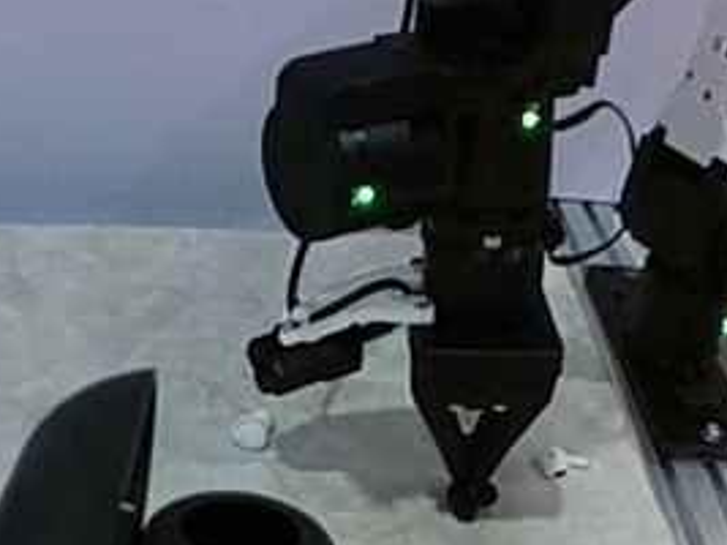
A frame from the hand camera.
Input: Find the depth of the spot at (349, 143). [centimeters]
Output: 34.2 cm
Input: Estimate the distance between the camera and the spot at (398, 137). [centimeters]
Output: 35.1 cm
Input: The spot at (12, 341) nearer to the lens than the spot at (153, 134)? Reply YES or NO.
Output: YES
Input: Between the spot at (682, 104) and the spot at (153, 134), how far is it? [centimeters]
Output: 41.4 cm
